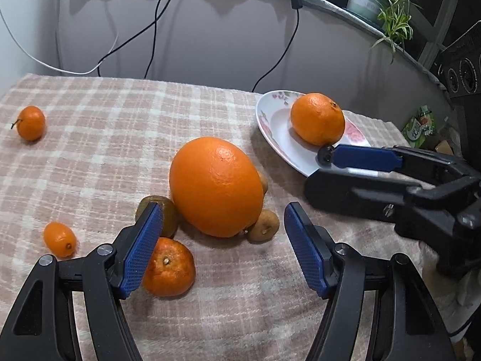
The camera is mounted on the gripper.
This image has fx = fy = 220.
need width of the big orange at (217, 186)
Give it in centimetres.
6.1 centimetres, roughly.
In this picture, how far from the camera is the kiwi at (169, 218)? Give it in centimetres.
14.2 centimetres or so.
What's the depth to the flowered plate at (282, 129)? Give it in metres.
The flowered plate at (282, 129) sits about 0.275 metres away.
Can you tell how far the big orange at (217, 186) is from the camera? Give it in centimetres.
13.3 centimetres from the camera.
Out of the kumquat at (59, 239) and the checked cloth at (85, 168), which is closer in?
The kumquat is the nearer one.
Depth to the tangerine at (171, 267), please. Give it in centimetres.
Roughly 10.9 centimetres.
